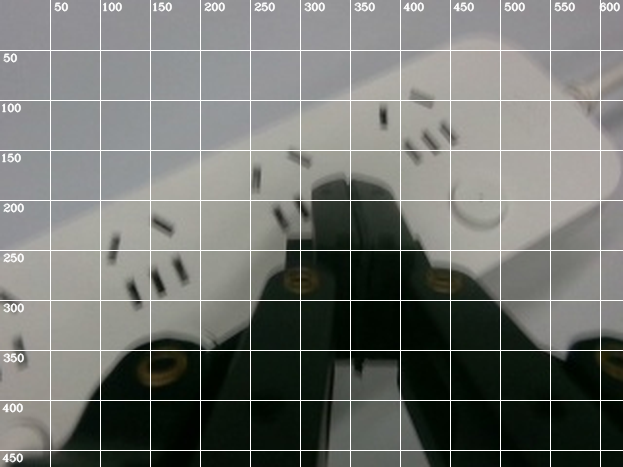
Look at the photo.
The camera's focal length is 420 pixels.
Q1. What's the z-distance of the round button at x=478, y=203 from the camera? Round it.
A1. about 11 centimeters

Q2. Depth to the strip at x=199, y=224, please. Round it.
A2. about 11 centimeters

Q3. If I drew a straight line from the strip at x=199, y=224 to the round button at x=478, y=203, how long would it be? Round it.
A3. about 8 centimeters

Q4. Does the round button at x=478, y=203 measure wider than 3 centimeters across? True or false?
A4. false

